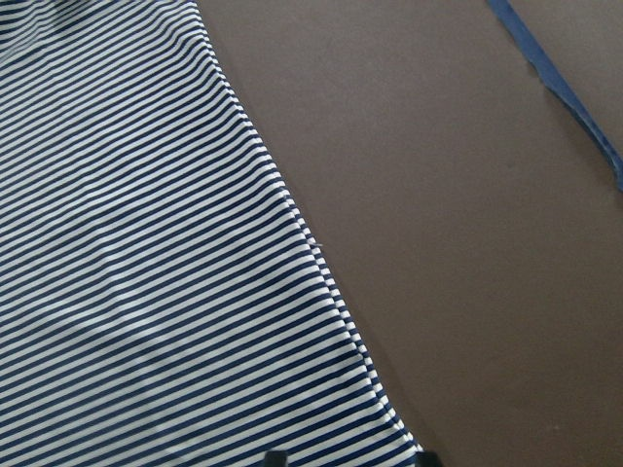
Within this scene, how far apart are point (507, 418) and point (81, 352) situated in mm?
230

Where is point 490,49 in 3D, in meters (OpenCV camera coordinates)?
(0.099, -0.102, 0.251)

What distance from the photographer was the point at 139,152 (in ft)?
0.917

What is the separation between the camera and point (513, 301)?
0.221 m

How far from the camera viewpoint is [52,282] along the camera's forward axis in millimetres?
272

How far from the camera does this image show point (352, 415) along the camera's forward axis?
0.221 m

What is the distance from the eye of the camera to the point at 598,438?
0.201 metres

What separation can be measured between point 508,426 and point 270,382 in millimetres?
116

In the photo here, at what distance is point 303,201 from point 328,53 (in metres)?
0.093

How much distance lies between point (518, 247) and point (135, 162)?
0.225 metres

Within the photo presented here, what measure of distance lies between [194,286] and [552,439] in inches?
7.61

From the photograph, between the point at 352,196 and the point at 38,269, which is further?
the point at 38,269

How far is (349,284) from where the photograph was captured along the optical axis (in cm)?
23.8

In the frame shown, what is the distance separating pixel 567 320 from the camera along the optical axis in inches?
8.43

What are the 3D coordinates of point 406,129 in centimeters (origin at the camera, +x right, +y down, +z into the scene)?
(5.2, -5.7, 25.1)

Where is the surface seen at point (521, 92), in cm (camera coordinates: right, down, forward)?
(11.2, -7.5, 24.2)

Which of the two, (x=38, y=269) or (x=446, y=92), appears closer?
(x=446, y=92)

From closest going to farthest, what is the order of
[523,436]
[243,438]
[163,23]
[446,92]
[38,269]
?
[523,436], [243,438], [446,92], [38,269], [163,23]

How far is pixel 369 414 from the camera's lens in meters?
0.217

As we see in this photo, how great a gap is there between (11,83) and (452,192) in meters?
0.306

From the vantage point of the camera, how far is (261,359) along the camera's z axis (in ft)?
0.775

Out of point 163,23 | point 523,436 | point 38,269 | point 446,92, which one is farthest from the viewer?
point 163,23

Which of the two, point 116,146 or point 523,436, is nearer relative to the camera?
point 523,436
